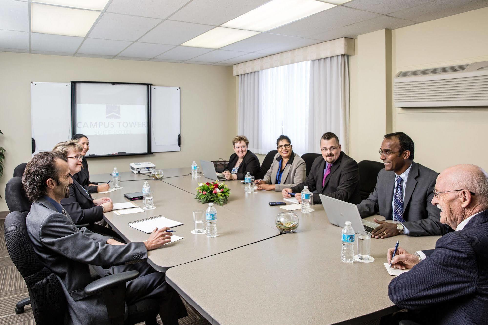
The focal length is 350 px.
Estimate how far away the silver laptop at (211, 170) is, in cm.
473.8
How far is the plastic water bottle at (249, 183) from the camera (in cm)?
389.1
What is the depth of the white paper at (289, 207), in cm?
307.6
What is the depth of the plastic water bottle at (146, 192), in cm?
334.2
